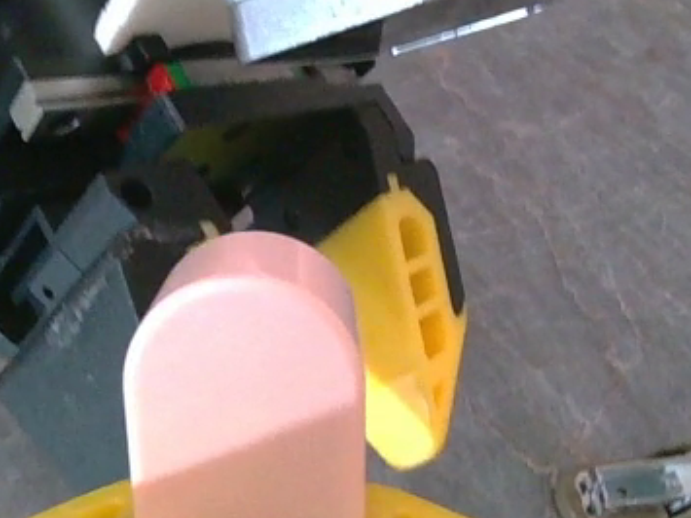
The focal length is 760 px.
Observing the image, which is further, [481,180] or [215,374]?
[481,180]

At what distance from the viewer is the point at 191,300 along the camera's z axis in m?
0.06

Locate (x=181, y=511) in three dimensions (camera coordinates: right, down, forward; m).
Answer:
(-0.015, 0.023, 0.068)

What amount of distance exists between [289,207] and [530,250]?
0.22 metres

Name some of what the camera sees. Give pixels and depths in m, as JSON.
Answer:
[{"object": "pale pink stapler", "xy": [238, 404], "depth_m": 0.065}]

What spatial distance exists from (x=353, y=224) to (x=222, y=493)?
0.380ft

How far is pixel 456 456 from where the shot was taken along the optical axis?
311mm

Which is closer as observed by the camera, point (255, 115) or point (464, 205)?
point (255, 115)

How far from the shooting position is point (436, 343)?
18.3 centimetres

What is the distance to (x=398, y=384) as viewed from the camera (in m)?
0.18

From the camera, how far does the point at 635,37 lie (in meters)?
0.52

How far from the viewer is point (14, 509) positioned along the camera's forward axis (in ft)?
0.90

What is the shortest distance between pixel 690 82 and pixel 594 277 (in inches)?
7.57

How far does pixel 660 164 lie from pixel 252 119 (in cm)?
35.2

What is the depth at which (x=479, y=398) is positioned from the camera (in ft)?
1.08

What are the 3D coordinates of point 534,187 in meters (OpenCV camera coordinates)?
(0.100, -0.038, 0.416)

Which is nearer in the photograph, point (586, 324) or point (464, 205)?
point (586, 324)

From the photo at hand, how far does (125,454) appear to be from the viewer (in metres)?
0.13
